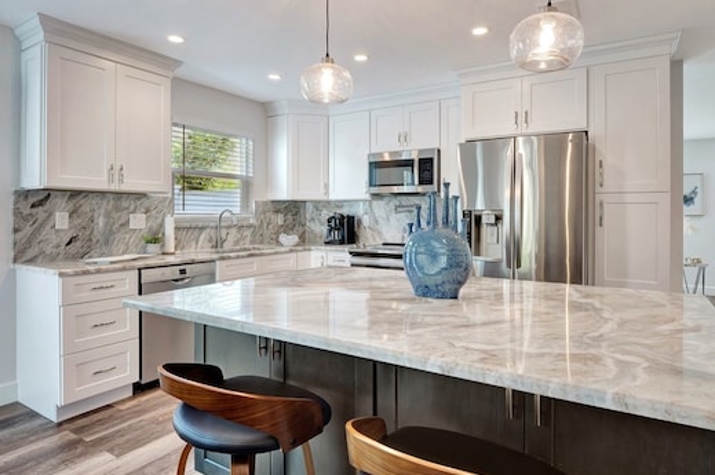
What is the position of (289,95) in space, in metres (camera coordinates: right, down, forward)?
(-0.68, -1.46, 4.41)

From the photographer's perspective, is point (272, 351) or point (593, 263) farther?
point (593, 263)

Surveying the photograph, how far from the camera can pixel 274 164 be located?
4710 millimetres

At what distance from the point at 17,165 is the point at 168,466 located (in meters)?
2.20

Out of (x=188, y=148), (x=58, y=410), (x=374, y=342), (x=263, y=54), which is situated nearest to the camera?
(x=374, y=342)

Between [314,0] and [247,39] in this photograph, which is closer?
[314,0]

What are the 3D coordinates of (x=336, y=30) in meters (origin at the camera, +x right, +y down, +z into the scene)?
(-0.13, -1.35, 2.76)

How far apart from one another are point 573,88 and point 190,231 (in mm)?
3422

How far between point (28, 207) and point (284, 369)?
2.47m

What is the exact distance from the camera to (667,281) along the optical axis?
2800 mm

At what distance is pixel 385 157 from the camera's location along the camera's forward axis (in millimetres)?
4231

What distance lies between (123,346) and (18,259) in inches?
35.2

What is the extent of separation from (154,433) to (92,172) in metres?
1.73

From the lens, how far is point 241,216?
451 centimetres

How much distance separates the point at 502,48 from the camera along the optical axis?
3.00m

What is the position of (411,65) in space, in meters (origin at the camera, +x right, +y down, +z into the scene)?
(0.44, -1.39, 3.38)

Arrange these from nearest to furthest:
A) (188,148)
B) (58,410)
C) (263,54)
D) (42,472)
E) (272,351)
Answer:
(272,351) → (42,472) → (58,410) → (263,54) → (188,148)

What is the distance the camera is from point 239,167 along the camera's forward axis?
4.55 metres

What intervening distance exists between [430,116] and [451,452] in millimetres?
3447

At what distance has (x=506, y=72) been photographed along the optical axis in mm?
3310

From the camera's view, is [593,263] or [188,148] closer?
[593,263]

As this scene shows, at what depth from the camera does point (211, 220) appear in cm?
423

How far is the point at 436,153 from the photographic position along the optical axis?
3.95 metres
